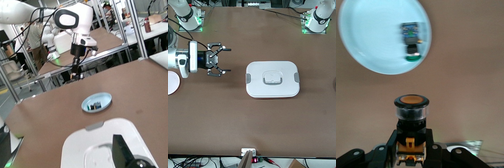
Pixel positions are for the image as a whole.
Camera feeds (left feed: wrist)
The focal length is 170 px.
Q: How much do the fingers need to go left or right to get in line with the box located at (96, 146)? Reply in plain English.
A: The left/right displacement of the box located at (96, 146) relative to the tool tip is 3 in right.
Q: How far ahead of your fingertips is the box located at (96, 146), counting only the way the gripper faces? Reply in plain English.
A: In the pointing direction, the distance still to close between the jaws and the box located at (96, 146) is 13 in.
